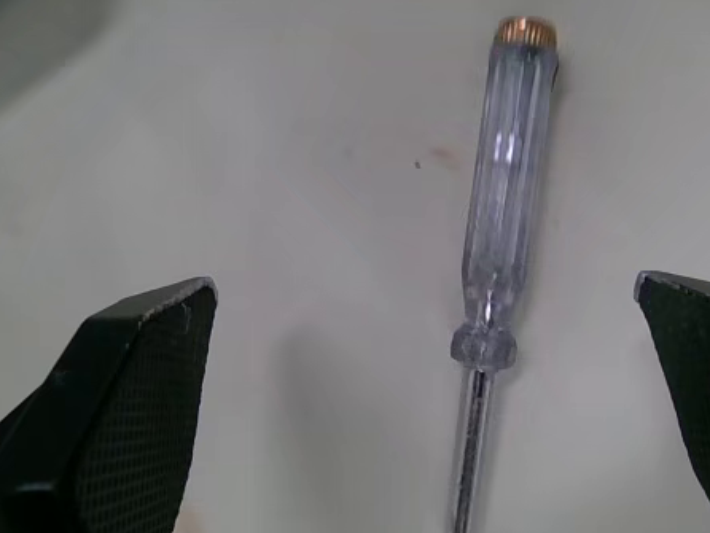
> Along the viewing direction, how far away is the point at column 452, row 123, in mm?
128
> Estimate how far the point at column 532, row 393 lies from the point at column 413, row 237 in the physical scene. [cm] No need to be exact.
4
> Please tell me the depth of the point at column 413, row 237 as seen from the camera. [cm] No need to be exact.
13
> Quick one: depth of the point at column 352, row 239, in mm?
128
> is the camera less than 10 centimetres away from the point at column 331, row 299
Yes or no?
No
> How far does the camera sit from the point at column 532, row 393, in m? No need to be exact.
0.12
